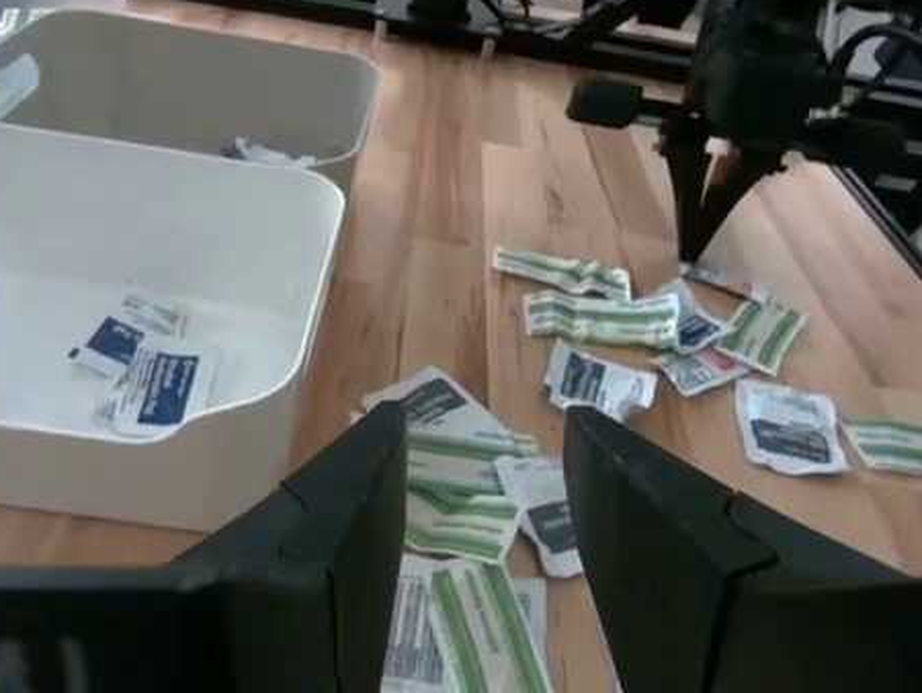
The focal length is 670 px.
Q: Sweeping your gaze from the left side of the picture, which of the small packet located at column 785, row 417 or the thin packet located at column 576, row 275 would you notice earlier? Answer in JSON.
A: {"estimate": "the thin packet"}
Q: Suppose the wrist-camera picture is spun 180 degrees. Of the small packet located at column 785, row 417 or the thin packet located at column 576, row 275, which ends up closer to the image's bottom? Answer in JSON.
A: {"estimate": "the thin packet"}
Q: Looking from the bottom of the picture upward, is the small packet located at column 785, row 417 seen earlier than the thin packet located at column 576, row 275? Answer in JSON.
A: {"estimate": "yes"}
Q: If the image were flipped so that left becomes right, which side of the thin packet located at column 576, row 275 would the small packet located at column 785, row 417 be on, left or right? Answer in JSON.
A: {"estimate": "left"}
